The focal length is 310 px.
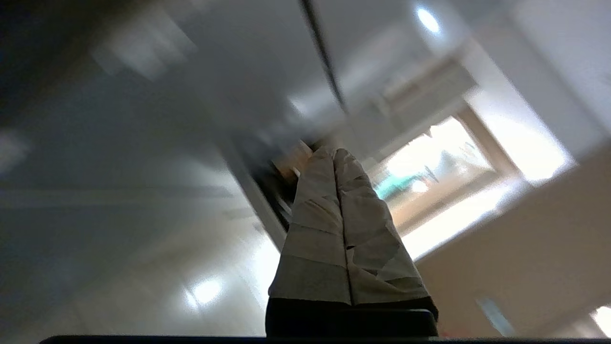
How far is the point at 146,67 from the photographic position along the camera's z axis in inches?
11.67

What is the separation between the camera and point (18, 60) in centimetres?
22.5
